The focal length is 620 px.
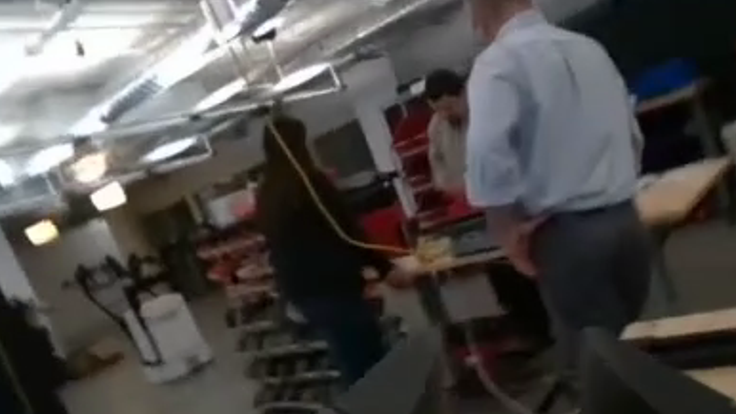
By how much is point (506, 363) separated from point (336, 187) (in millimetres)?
1374

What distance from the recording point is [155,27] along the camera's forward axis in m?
5.190

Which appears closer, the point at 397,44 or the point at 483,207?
the point at 483,207

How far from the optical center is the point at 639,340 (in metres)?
0.881

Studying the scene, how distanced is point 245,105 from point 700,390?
568.9cm

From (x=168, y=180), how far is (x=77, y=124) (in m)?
0.789

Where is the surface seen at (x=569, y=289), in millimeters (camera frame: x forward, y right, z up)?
(1552, 527, -214)

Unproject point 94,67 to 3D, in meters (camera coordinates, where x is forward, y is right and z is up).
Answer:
(5.370, -2.147, 1.095)

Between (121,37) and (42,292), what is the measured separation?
83.41 inches

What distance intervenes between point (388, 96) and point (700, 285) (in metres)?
3.288

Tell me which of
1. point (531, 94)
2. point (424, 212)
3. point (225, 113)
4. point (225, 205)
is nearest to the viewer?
point (531, 94)

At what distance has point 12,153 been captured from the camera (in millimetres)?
5298

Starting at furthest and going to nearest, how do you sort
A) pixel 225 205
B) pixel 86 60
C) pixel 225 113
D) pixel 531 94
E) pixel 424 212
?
pixel 225 113
pixel 86 60
pixel 225 205
pixel 424 212
pixel 531 94

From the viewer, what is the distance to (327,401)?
368.7cm

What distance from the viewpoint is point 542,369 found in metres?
3.273

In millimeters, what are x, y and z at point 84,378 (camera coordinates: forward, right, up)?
(5491, -2363, -1461)

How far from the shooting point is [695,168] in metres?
2.531

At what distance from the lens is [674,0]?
4.395m

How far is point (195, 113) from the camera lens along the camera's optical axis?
18.173ft

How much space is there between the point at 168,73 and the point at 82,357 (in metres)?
2.442

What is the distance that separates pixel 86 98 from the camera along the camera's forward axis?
5.389m
